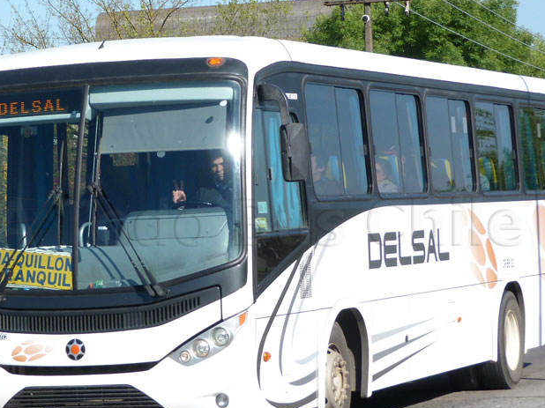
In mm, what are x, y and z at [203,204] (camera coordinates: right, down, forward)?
(-514, 0, 8625)

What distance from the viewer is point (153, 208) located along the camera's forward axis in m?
8.63

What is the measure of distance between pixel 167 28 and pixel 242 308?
23.8 m

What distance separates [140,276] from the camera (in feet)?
27.7

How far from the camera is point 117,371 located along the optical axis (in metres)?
8.44

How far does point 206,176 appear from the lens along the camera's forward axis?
868 cm

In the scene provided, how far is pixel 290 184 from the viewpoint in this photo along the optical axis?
9.40 meters

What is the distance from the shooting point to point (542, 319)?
14794 mm

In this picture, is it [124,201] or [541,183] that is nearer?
[124,201]

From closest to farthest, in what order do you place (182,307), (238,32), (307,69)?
(182,307) → (307,69) → (238,32)

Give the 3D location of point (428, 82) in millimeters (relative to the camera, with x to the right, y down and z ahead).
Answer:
(1640, -1282, 12315)

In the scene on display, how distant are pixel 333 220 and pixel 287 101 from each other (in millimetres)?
1150

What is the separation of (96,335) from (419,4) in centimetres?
4137

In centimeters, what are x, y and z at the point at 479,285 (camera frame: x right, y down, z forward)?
(229, 90, 1293)

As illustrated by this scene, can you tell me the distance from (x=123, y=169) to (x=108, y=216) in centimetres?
37

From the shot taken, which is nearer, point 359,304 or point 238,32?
point 359,304

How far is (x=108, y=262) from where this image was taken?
8.56 meters

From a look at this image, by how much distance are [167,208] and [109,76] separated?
117 centimetres

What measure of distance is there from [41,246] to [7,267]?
1.04ft

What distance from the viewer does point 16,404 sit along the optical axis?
28.3ft

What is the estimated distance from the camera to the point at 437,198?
12.1 m

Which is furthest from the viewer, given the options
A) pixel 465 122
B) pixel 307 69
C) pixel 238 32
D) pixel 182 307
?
pixel 238 32

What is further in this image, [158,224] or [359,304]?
[359,304]
